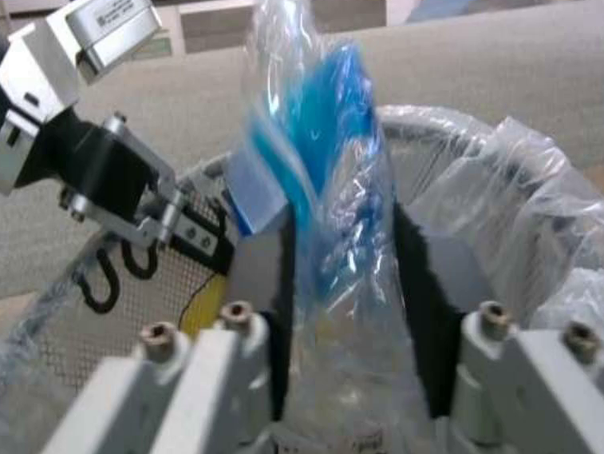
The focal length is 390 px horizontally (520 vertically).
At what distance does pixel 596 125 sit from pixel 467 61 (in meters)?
0.788

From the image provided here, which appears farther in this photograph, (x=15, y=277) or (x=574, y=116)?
(x=574, y=116)

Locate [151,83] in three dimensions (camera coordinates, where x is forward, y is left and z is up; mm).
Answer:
(1984, 756, 541)

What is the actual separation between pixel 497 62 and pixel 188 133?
1.376m

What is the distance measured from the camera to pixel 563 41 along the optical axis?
197.8 centimetres

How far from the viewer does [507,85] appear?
147.2 cm

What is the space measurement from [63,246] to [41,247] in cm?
5.6

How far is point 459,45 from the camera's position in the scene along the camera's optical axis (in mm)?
2059

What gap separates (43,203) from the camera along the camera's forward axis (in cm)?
102.7

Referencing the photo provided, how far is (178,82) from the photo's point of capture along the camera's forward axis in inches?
75.90

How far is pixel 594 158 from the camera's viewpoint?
0.939 meters

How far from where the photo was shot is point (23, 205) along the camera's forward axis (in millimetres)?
1022

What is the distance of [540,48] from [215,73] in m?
1.655

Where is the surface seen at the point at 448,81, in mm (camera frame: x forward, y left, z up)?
(1572, -602, 445)

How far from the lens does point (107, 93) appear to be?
75.37 inches
